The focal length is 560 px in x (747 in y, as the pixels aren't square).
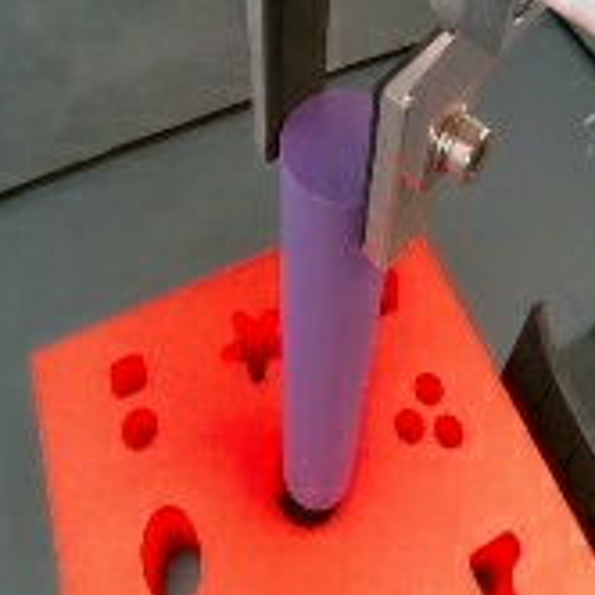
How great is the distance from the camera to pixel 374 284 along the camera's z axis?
163mm

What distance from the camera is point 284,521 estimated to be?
0.267 metres

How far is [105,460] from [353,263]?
0.182 metres

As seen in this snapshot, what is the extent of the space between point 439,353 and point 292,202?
0.607ft

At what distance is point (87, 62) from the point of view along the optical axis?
0.419 metres

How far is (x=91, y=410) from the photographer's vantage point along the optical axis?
29.1 cm

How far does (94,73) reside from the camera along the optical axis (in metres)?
0.422

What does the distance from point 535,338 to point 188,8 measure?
0.314 m

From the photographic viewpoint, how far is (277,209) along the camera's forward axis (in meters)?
0.416

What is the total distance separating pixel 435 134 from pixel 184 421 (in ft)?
0.681

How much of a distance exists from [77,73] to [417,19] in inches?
11.35

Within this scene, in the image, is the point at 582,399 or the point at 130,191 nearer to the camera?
the point at 582,399

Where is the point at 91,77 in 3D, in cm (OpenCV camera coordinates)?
(-15.5, -12.5, 42.1)

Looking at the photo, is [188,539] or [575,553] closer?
[575,553]

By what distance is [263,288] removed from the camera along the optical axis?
326 mm

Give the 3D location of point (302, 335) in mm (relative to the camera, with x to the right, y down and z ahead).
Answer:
(2, 9, 175)

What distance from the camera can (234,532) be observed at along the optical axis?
0.868 ft

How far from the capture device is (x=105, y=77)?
1.392 ft

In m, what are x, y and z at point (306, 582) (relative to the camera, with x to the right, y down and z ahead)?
(0.004, 0.097, 0.255)

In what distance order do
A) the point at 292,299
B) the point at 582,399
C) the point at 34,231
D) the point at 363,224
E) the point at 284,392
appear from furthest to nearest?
the point at 34,231
the point at 582,399
the point at 284,392
the point at 292,299
the point at 363,224

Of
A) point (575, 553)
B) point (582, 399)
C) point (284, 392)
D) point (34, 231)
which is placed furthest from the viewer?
point (34, 231)

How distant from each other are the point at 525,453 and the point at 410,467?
0.195 ft

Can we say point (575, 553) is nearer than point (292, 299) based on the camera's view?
No
